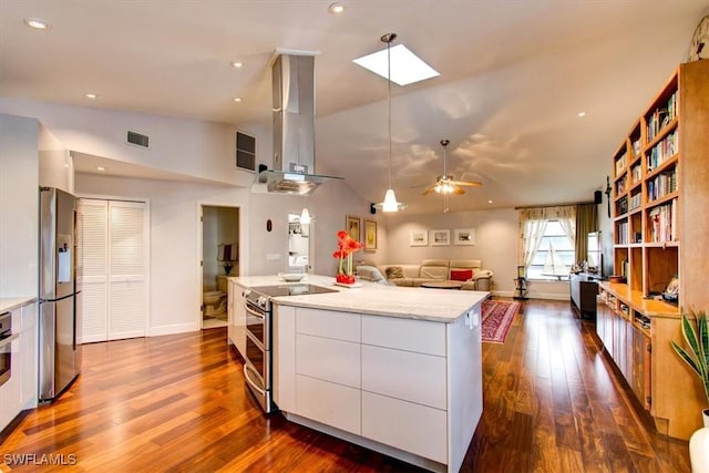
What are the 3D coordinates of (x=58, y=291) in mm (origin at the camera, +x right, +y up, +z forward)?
(-2503, -468, 2943)

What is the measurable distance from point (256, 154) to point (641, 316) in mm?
5224

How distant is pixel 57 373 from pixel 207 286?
408 cm

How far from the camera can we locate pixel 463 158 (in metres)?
6.30

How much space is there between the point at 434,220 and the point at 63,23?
857 cm

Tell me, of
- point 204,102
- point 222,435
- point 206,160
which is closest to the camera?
point 222,435

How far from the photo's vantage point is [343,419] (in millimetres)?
2178

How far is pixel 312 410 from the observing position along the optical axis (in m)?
2.32

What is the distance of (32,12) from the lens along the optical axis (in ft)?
6.97

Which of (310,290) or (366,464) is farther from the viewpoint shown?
(310,290)

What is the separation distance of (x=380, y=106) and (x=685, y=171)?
3449 millimetres

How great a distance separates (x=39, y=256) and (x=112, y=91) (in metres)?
1.67

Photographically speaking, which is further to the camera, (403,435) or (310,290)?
(310,290)

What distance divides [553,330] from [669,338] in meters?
3.10

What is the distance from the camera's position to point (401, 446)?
1954mm

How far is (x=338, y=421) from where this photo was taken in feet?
7.22

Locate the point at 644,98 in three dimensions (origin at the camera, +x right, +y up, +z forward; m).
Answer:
(3.43, 1.64, 4.12)

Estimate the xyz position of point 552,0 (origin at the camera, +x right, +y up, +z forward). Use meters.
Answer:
(1.29, 1.54, 2.28)

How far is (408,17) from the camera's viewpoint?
2.38 metres

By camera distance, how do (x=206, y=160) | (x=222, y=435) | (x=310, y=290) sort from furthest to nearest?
1. (x=206, y=160)
2. (x=310, y=290)
3. (x=222, y=435)

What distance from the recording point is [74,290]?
3.28m

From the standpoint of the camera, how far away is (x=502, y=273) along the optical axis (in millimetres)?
8820

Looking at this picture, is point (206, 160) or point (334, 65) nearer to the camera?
point (334, 65)
